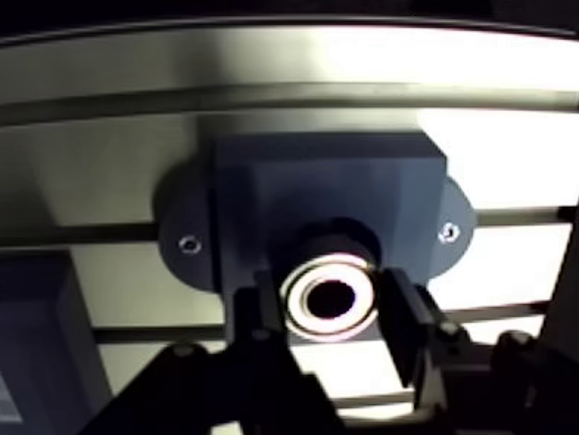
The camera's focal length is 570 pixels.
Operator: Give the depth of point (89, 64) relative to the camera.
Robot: Around 0.173 metres.
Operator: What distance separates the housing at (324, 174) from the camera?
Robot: Around 0.176 metres.
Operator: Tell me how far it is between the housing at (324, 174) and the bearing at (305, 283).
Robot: Around 0.034 metres.
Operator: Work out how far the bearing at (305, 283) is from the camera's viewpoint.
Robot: Around 0.173 metres.
